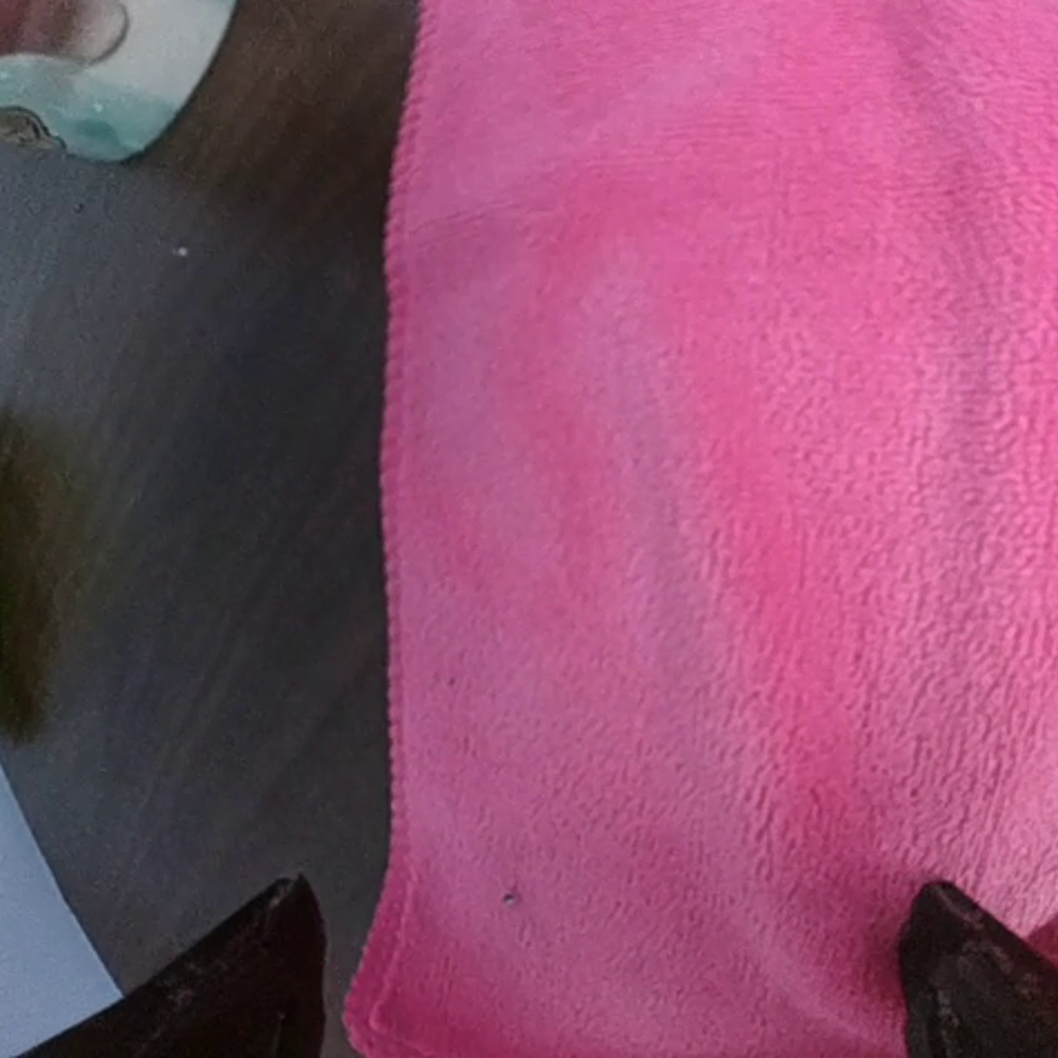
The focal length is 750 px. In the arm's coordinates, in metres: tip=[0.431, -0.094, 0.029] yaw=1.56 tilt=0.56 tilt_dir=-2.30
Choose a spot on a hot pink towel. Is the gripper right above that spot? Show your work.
Hot pink towel: pixel (841, 441)
Spot straight below the gripper: (658, 884)
Error right in the picture ≈ 0.024 m
Error up in the picture ≈ 0.066 m
Picture right, in the arm's axes = (cos(yaw), sin(yaw)) = (cos(1.56), sin(1.56)) = (0.011, 1.000)
Picture up, in the arm's axes = (-sin(yaw), cos(yaw)) = (-1.000, 0.011)
Move = error right × picture right + error up × picture up = 0.024 × (0.011, 1.000) + 0.066 × (-1.000, 0.011) = (-0.066, 0.025) m
Goal = tip + move = (0.431, -0.094) + (-0.066, 0.025) = (0.365, -0.069) m
Length of the move = √((-0.066)² + 0.025²) = 0.071 m
Lined up (within 0.02 m)? 0.071 ≥ 0.02, so no
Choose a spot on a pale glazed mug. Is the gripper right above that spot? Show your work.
Pale glazed mug: pixel (85, 74)
Spot straight below the gripper: (658, 884)
Error right in the picture ≈ -0.125 m
Error up in the picture ≈ 0.158 m
Picture right, in the arm's axes = (cos(yaw), sin(yaw)) = (cos(1.56), sin(1.56)) = (0.011, 1.000)
Picture up, in the arm's axes = (-sin(yaw), cos(yaw)) = (-1.000, 0.011)
Move = error right × picture right + error up × picture up = -0.125 × (0.011, 1.000) + 0.158 × (-1.000, 0.011) = (-0.159, -0.123) m
Goal = tip + move = (0.431, -0.094) + (-0.159, -0.123) = (0.272, -0.217) m
Length of the move = √((-0.159)² + (-0.123)²) = 0.201 m
Lined up (within 0.02 m)? 0.201 ≥ 0.02, so no
